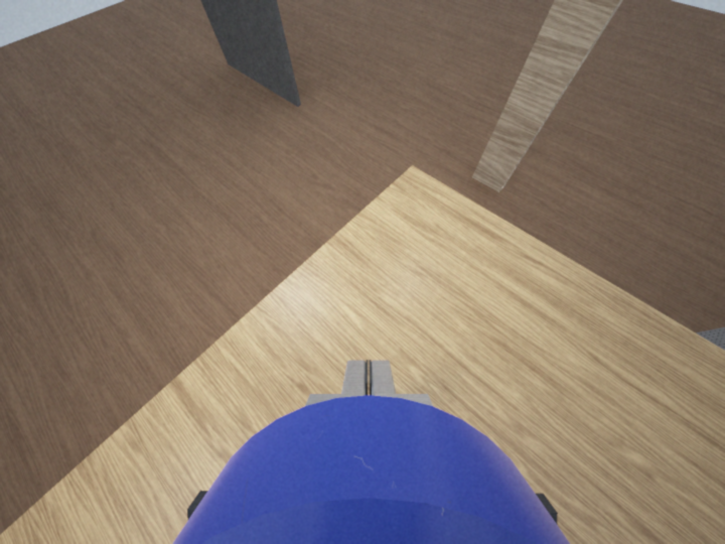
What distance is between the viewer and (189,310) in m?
1.259

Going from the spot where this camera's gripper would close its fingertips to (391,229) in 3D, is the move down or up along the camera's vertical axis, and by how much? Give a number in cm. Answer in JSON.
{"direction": "up", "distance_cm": 16.3}

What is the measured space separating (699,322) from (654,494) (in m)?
1.309

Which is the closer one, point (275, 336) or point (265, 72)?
point (275, 336)

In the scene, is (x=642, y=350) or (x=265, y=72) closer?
(x=642, y=350)

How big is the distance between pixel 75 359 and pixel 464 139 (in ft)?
7.892

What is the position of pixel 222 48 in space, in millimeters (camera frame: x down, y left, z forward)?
(-1776, 1119, 2080)

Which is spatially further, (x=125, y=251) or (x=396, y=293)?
(x=125, y=251)

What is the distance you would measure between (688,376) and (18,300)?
2.461 metres

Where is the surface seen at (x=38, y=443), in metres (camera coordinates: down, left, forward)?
(0.680, 1.283, 1.035)

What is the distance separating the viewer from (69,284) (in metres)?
1.336

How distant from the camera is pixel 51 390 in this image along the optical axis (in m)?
1.119

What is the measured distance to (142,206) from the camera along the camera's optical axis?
61.02 inches

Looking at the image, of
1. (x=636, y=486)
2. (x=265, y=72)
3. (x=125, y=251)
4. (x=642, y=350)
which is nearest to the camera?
(x=636, y=486)

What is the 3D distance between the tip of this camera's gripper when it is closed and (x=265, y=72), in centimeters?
240.6

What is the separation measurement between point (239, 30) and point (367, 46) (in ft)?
3.445

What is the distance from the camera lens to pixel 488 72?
205.3 cm

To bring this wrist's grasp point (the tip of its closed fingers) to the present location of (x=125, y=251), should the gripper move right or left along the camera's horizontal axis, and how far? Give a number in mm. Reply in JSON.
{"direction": "left", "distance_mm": 1288}

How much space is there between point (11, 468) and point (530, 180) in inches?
107.83

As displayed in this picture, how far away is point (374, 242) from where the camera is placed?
2.050 ft

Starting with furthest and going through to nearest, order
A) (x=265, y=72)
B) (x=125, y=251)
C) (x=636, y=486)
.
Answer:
1. (x=265, y=72)
2. (x=125, y=251)
3. (x=636, y=486)

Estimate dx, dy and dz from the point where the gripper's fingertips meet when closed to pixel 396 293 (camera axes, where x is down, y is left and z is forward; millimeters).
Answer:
(-11, -70, 413)

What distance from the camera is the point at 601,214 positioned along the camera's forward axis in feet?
4.735

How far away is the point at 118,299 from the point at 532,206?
7.339 ft

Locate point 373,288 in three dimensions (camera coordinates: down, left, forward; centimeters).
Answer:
(3.6, -2.3, 57.3)

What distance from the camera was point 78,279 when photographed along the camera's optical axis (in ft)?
4.422

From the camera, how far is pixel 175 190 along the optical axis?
5.233ft
